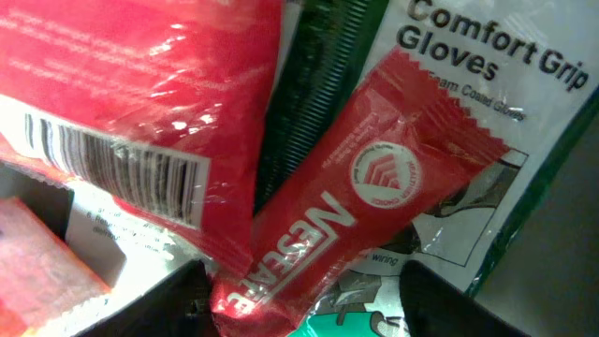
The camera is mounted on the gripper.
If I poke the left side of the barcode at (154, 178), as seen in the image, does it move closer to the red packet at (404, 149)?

Yes.

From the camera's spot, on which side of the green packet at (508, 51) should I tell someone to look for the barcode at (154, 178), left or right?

Left.

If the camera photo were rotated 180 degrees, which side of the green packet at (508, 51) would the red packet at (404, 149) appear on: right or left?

Right.

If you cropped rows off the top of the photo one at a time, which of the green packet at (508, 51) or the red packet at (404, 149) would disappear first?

The green packet.

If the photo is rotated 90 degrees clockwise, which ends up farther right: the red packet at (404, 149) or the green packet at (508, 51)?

The green packet.

